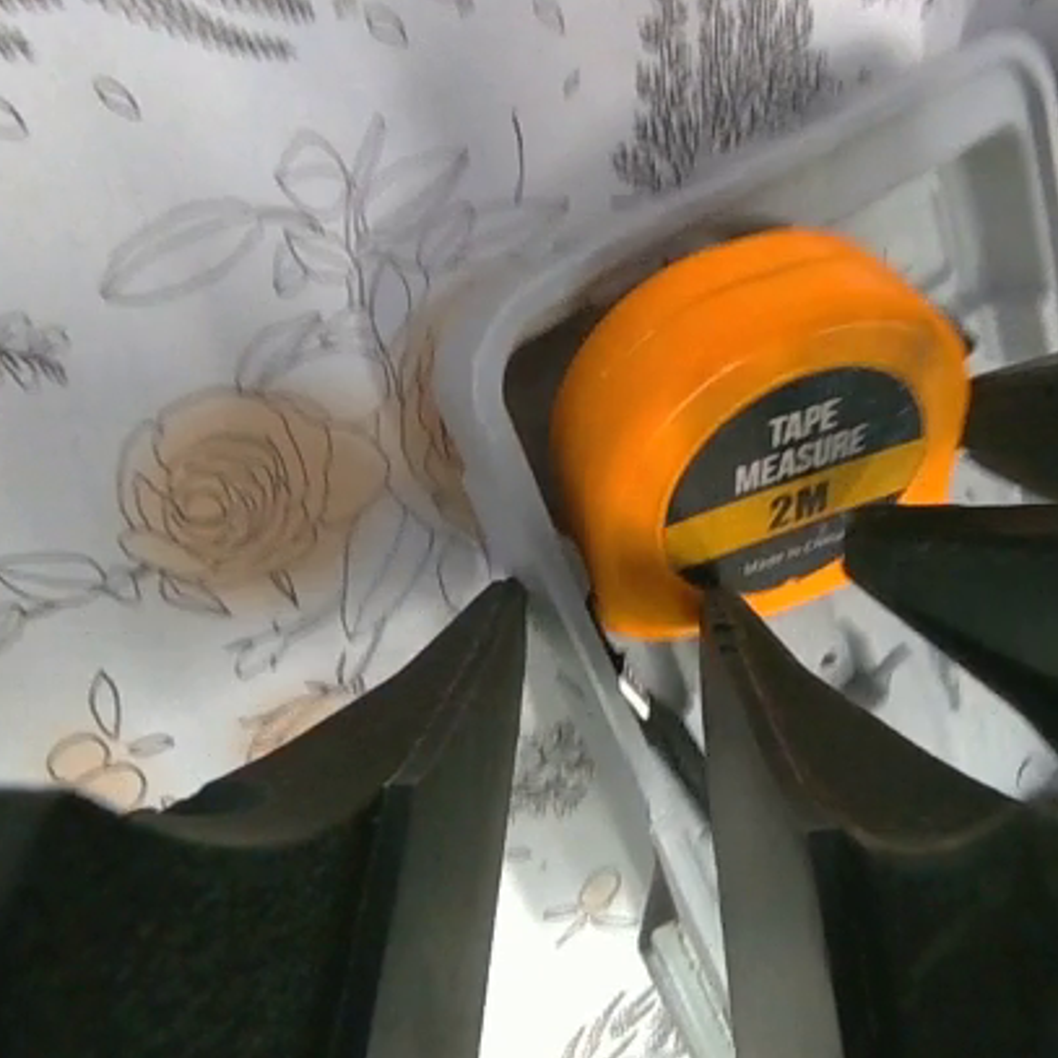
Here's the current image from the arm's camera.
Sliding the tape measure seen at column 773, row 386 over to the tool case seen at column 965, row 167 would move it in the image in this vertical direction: up.
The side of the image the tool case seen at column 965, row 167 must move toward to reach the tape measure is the left.
